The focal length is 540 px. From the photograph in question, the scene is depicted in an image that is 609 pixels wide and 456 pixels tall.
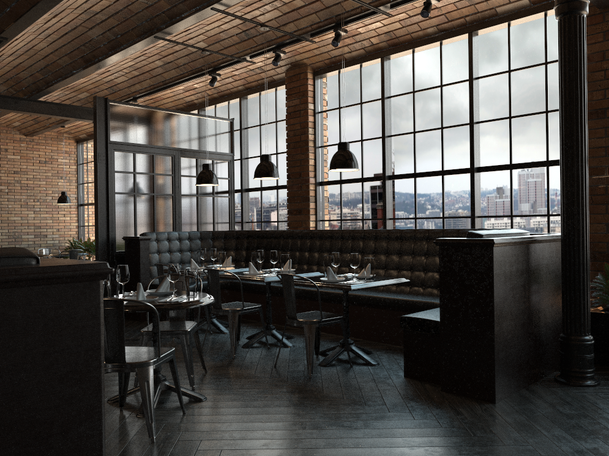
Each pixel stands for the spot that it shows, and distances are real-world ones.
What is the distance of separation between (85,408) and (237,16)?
4.73 m

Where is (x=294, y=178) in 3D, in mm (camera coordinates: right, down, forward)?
(-154, -737, 8012)

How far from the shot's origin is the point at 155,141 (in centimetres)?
810

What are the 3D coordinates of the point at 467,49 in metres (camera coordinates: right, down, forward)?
(1.88, -2.07, 6.26)

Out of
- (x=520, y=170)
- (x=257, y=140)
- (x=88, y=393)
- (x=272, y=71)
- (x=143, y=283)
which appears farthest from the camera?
(x=257, y=140)

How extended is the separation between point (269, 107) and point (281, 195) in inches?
57.2

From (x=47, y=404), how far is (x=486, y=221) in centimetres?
533

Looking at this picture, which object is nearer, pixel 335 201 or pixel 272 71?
pixel 335 201

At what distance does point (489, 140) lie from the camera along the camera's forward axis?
6085 mm

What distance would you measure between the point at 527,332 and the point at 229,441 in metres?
2.42

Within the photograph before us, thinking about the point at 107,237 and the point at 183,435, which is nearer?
the point at 183,435

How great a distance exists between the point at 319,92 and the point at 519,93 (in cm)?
299

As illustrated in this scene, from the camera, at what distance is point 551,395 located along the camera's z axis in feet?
13.0

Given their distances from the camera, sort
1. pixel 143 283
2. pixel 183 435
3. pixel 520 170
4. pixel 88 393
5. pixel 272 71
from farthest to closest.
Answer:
pixel 272 71 > pixel 143 283 > pixel 520 170 > pixel 183 435 > pixel 88 393

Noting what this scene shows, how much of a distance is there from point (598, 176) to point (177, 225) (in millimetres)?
5725

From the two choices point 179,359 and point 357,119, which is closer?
point 179,359

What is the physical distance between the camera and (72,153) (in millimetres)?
13657

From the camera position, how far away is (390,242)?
6.36m

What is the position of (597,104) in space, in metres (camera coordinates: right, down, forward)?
(2.75, -1.16, 5.12)

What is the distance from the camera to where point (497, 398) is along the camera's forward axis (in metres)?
3.82

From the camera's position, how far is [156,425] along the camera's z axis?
11.4 feet

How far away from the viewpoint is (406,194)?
6879 millimetres

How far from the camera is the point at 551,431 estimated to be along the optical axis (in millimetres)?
3278
